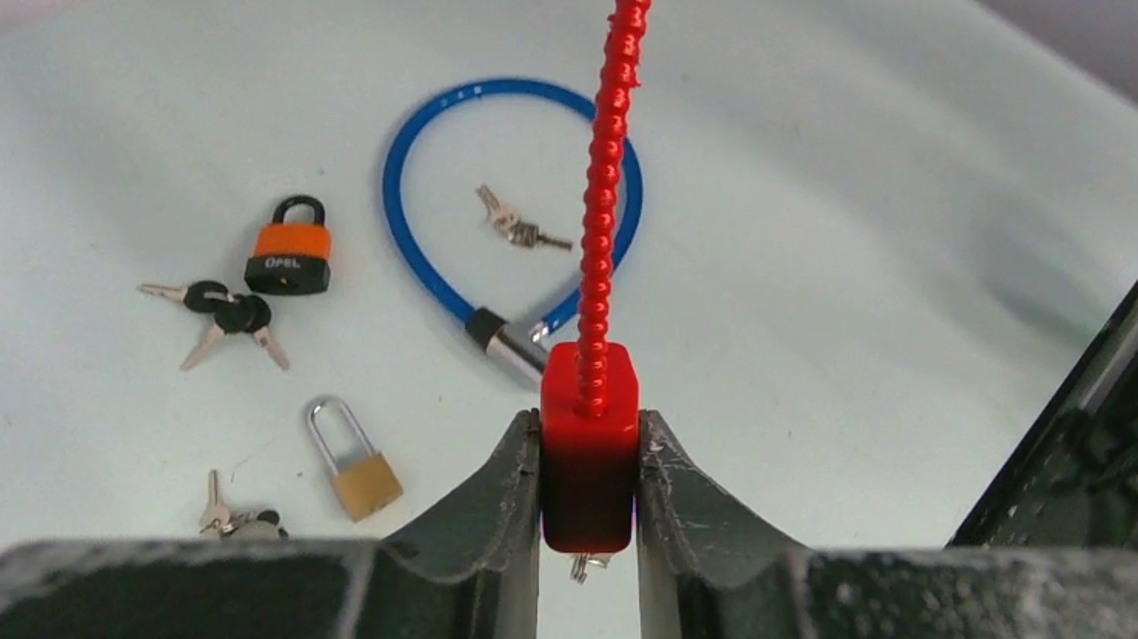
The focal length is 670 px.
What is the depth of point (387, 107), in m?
0.488
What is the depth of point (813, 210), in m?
0.489
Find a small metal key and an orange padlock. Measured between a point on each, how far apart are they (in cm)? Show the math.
Small metal key: at (261, 321), depth ≈ 39.5 cm
Orange padlock: at (288, 270), depth ≈ 39.4 cm
Difference across the image ≈ 3.5 cm
Depth difference = 39.5 - 39.4 = 0.1 cm
Distance = sqrt(difference across the image^2 + depth difference^2) = sqrt(3.5^2 + 0.1^2) = 3.5 cm
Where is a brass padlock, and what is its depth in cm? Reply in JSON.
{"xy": [365, 482], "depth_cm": 35.6}
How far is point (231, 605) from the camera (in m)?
0.033
